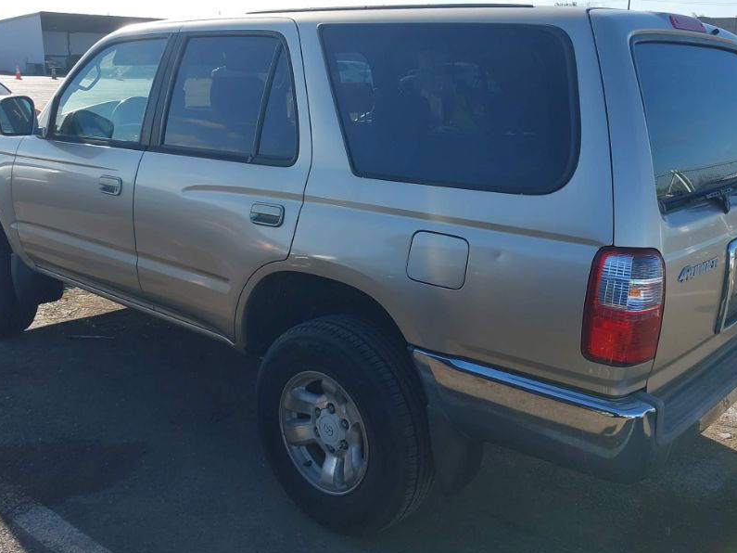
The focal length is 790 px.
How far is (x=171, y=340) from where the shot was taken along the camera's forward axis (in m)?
5.27

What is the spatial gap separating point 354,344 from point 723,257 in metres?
1.33

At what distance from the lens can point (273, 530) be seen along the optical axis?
10.6 ft

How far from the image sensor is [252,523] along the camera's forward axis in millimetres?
3281

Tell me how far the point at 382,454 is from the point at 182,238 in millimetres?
1374

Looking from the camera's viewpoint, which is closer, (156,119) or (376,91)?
(376,91)

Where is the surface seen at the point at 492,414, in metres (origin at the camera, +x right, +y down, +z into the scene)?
(0.41, 0.46, 2.66)

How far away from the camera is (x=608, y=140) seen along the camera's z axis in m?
2.38

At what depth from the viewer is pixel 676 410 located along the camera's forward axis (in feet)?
8.65

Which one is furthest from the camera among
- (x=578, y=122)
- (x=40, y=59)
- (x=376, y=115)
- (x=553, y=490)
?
(x=40, y=59)

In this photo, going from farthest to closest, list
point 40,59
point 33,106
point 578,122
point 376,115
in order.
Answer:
point 40,59 → point 33,106 → point 376,115 → point 578,122

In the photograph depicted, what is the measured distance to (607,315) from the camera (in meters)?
2.36

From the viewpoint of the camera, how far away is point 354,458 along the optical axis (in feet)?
10.1

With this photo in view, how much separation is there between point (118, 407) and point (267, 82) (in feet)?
6.58

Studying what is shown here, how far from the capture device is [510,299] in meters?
2.50

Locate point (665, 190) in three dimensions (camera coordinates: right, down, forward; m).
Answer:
(0.95, -0.27, 2.51)

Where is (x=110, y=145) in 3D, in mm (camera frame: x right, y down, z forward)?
(-1299, -663, 4025)

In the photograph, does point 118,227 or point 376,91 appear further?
point 118,227

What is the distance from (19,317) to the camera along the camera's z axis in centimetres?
513

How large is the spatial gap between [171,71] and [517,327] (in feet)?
7.29

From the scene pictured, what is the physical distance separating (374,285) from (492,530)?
3.84 feet

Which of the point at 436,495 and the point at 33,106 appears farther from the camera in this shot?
the point at 33,106

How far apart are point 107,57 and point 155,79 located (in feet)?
1.72
